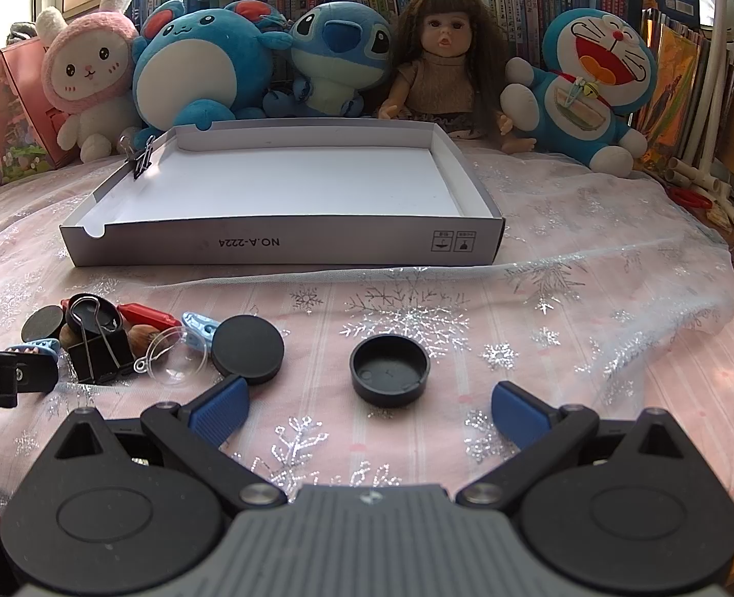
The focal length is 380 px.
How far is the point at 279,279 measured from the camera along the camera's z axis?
0.676ft

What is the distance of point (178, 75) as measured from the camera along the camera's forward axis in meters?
0.37

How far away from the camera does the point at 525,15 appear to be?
0.43m

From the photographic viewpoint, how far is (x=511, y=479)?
0.06 m

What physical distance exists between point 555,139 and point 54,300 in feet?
1.85

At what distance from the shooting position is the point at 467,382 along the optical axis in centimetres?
16.3

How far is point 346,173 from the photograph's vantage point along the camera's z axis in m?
0.34

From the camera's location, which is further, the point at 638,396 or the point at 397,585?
the point at 638,396

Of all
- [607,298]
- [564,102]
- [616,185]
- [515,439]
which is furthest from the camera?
[564,102]

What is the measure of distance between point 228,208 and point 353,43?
270 mm

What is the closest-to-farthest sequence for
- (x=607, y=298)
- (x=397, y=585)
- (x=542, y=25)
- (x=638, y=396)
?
(x=397, y=585) → (x=638, y=396) → (x=607, y=298) → (x=542, y=25)

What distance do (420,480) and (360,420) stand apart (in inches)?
1.38

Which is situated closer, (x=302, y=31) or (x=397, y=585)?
(x=397, y=585)

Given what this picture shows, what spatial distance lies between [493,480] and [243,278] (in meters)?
0.18

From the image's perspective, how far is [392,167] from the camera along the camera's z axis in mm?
355

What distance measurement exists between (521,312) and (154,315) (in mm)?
195

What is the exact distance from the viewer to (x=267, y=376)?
16.0 cm

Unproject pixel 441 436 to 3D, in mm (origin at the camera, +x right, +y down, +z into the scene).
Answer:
(29, 54, 143)

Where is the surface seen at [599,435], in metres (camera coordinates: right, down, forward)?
(0.055, 0.033, 0.075)

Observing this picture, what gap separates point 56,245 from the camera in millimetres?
244

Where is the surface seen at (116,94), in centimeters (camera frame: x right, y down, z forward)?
(-37.5, -30.2, 41.9)

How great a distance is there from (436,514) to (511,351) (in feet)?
0.46
